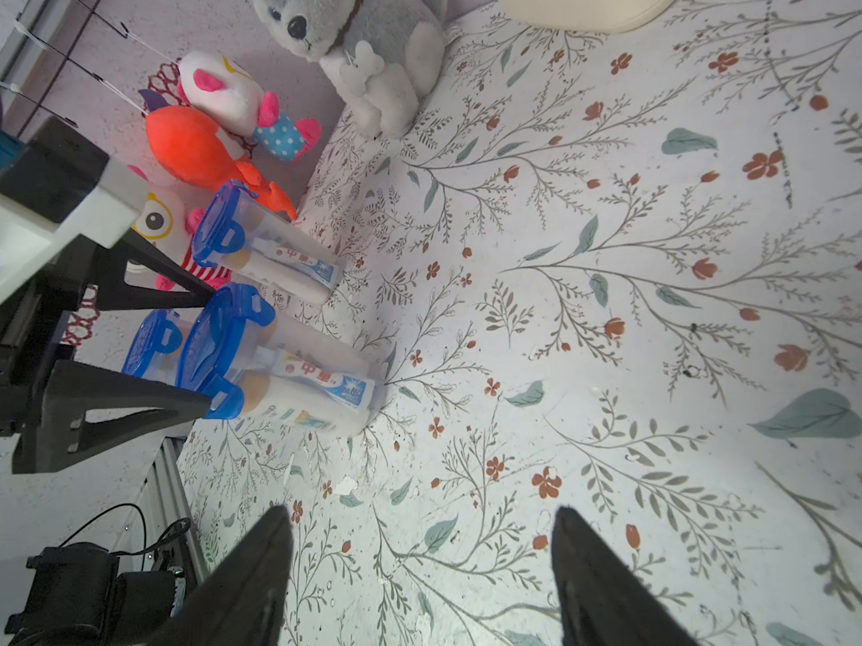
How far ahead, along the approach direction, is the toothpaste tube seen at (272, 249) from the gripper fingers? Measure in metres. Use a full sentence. Depth-wise, along the approach, the toothpaste tube seen at (272, 249) lies in front of the fingers by 0.344 metres.
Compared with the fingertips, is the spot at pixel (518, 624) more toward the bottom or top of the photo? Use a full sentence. The spot at pixel (518, 624) is nearer the bottom of the photo than the fingertips.
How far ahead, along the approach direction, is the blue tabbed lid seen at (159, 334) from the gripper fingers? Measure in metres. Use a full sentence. Depth-wise, along the approach, the blue tabbed lid seen at (159, 334) lies in front of the fingers by 0.286 metres.
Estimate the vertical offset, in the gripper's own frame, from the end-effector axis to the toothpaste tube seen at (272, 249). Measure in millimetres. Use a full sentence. In the tool frame, the vertical correction needed to align with the toothpaste tube seen at (272, 249) is 48 millimetres down.
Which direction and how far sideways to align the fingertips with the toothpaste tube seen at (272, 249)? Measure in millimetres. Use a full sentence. I need to move sideways to line up with the toothpaste tube seen at (272, 249), and the move is 166 millimetres left.
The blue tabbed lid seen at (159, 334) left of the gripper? Yes.
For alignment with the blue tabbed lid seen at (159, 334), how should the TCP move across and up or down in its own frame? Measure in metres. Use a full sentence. The in-plane displacement from the gripper axis to the blue tabbed lid seen at (159, 334) amounts to 0.274 metres left and 0.115 metres down.
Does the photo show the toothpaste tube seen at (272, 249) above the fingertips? Yes.
